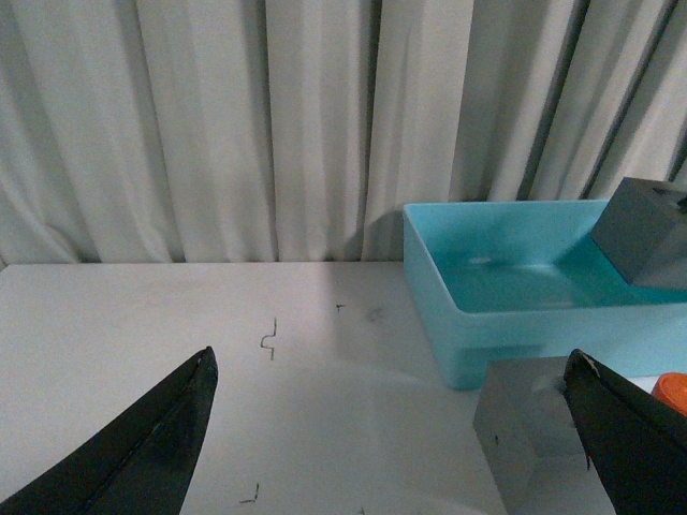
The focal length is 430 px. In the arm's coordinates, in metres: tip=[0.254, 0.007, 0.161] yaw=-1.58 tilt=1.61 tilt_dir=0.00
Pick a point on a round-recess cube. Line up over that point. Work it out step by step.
Round-recess cube: pixel (526, 430)
Where the gripper would land: below the picture
Error right in the picture ≈ 0.123 m
Error up in the picture ≈ 0.125 m
Picture right, in the arm's axes = (cos(yaw), sin(yaw)) = (cos(-1.58), sin(-1.58)) = (-0.009, -1.000)
Picture up, in the arm's axes = (-sin(yaw), cos(yaw)) = (1.000, -0.009)
Move = error right · picture right + error up · picture up = 0.123 · (-0.009, -1.000) + 0.125 · (1.000, -0.009) = (0.124, -0.124) m
New position = tip + move = (0.254, 0.007) + (0.124, -0.124) = (0.378, -0.117) m
Length of the move = √(0.124² + (-0.124)²) = 0.175 m
Already lined up (within 0.02 m)? 0.175 ≥ 0.02, so no
